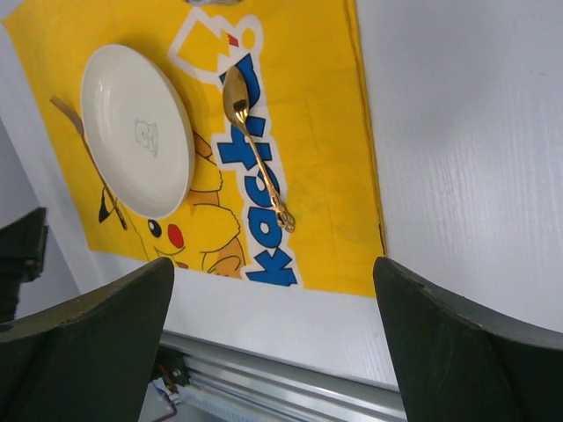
Which one is more distant from the lens: the spot at (317, 354) or the spoon near (255, 149)? Format: JSON
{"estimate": "spot at (317, 354)"}

Estimate how far the plate near (136, 132) lies from the spoon near (255, 149) in the physical scene. (in inches) Format: JSON
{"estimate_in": 7.3}

Range to the plate near (136, 132)? (in inches) Format: JSON
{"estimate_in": 16.6}

Taking the spot at (408, 402) as the closer one, how much farther is the spot at (236, 117)? (in inches) Format: JSON
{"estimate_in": 8.2}

The spot at (508, 398) — depth? (in inches) Format: JSON
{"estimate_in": 2.5}

Distance of the spot at (216, 217) from the lens? (in inches) Format: JSON
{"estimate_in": 15.6}

How far apart are the spot at (508, 398) and the spot at (408, 402) in real space, point to point? (in inches) Format: JSON
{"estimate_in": 2.1}

